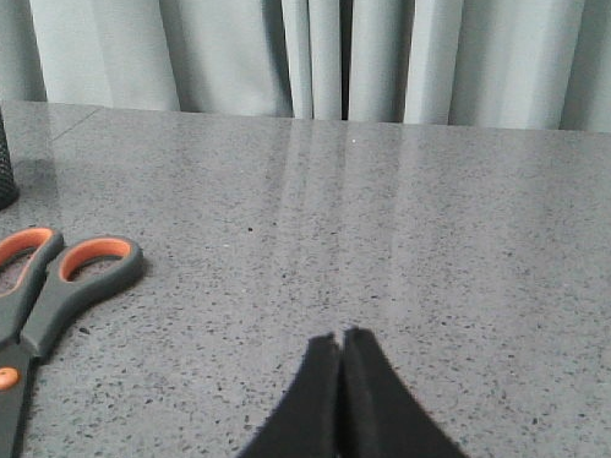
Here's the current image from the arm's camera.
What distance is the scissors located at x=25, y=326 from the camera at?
About 261 mm.

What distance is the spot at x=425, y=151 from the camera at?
About 516 mm.

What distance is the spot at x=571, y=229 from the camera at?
About 379 mm.

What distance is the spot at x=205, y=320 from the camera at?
About 284 mm.

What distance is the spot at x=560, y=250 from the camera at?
About 354 mm.

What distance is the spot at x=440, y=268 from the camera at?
About 330 mm.

